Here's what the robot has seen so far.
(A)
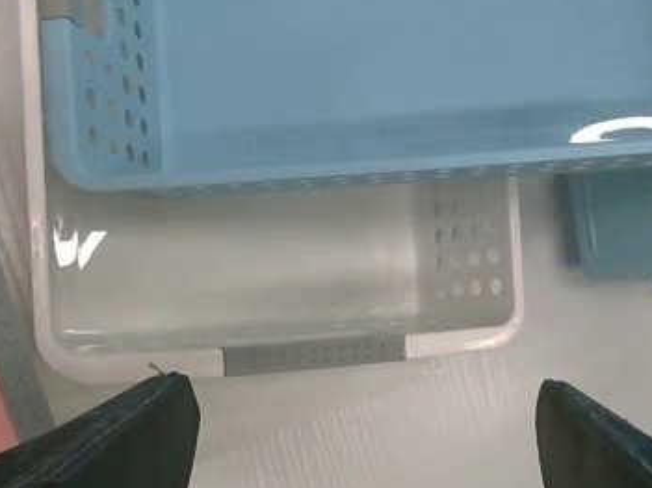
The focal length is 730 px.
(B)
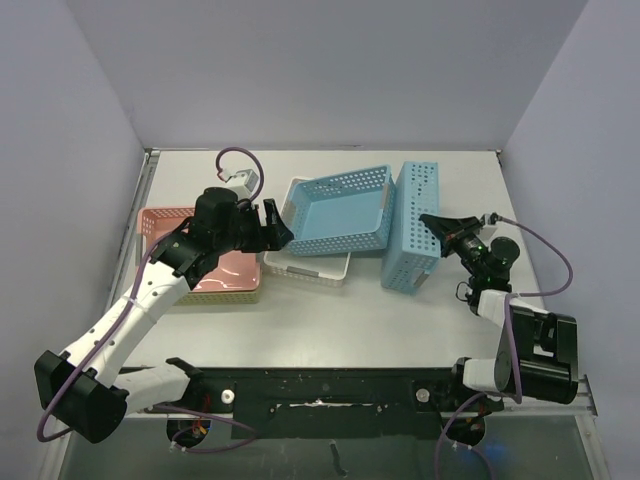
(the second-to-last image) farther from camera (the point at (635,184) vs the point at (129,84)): the point at (635,184)
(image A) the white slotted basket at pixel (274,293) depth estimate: 0.376 m
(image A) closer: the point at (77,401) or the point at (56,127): the point at (56,127)
